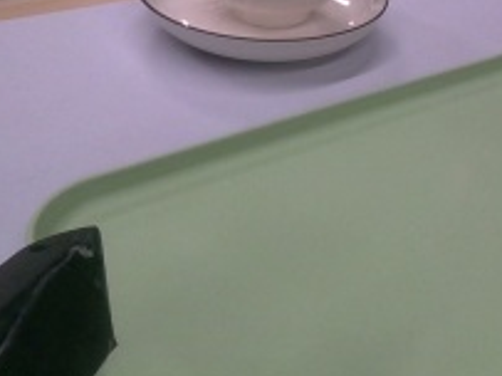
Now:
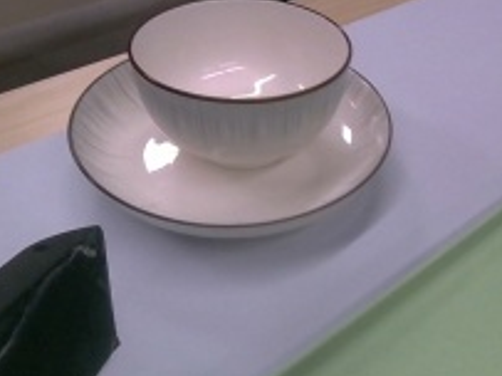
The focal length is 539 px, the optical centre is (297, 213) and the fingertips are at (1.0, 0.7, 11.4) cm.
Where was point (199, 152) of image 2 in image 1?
[233, 2]
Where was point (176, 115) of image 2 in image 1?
out of view
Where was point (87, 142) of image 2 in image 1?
out of view
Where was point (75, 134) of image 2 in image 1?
out of view
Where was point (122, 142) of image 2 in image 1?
[175, 3]
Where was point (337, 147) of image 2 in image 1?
[338, 13]
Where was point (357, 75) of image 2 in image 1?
out of view
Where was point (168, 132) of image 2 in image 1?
out of view
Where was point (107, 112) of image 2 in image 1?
out of view
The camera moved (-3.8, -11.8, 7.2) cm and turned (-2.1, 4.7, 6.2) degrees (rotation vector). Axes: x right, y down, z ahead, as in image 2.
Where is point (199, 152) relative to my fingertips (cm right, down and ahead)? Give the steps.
Match in image 1: (233, 2)
Lens distortion: small
With the camera's turn undone = (233, 2) rotated by (2.1, -4.7, -6.2) degrees = (162, -14)
Disparity in y = -14 - 152 = -166 px
Pixels from centre = -14 - 213 = -227 px
Depth = (focal length · move down - pixels from centre · move ahead) / disparity = (539 · (-11.8) - (-227) · 7.2) / (-166) = (-6360.2 - (-1634.4)) / (-166) = -4725.8 / (-166) = 28.5 cm
Right of the camera = (x - centre x) · depth / focal length = (199 - 297) · 28.5 / 539 = -5.2 cm
Down from the camera = (y - centre y) · depth / focal length = (152 - 213) · 28.5 / 539 = -3.2 cm
From the fingertips = (right, down, depth) - fingertips = (-5.2, -3.2, 28.5) - (1.0, 0.7, 11.4) = (-6.2, -3.9, 17.1) cm
Is that point where the fingertips would close? no
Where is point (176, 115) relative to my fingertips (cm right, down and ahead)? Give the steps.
Match in image 1: out of view, so can't triangulate
Depth by eye ≈ 25.4 cm
Right of the camera = (x - centre x) · depth / focal length = (176 - 297) · 25.4 / 539 = -5.7 cm
Down from the camera = (y - centre y) · depth / focal length = (115 - 213) · 25.4 / 539 = -4.6 cm
From the fingertips = (right, down, depth) - fingertips = (-5.7, -4.6, 25.4) - (1.0, 0.7, 11.4) = (-6.7, -5.3, 14.0) cm
Is that point where the fingertips would close? no
